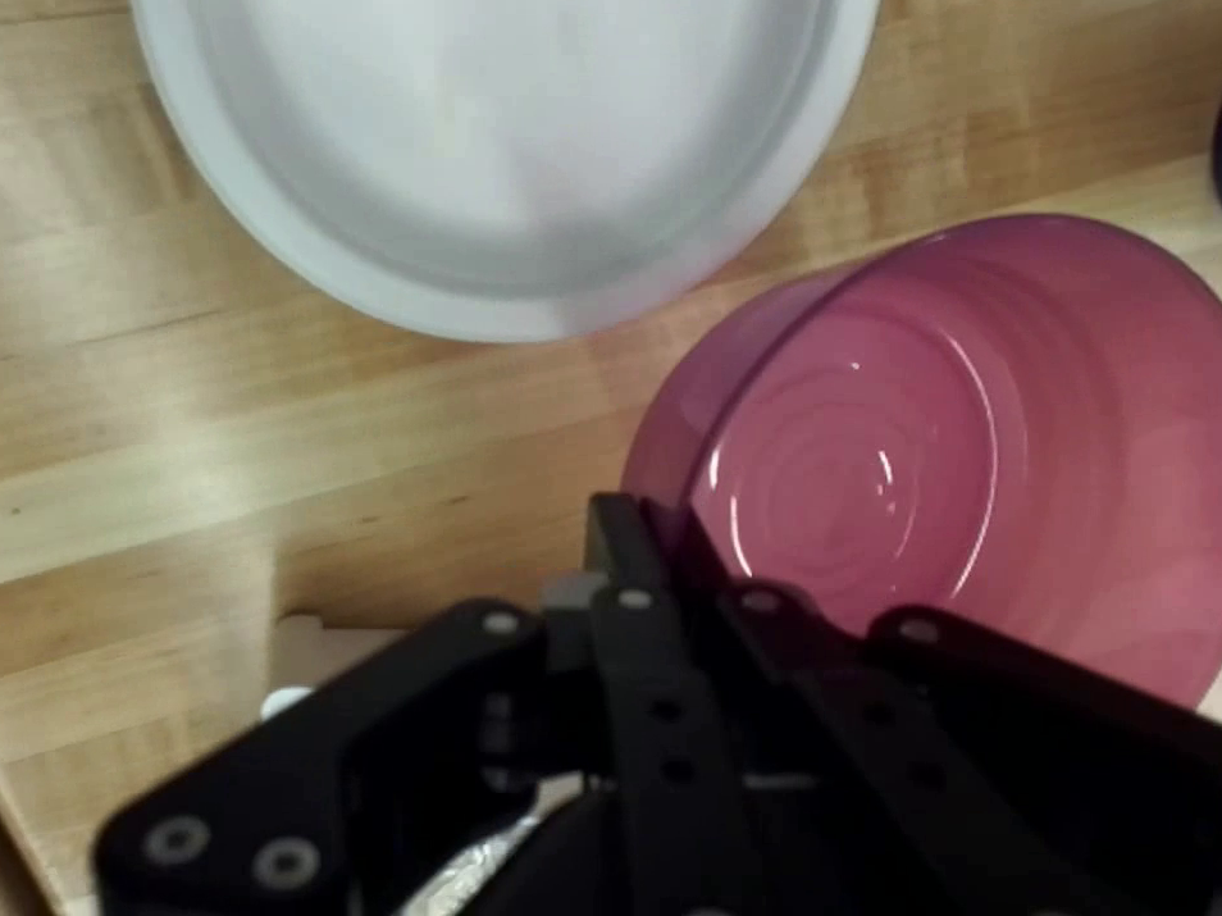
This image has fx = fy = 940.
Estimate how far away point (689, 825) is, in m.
0.078
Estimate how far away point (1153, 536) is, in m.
0.205
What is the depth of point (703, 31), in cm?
21.7
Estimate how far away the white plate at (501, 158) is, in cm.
21.2
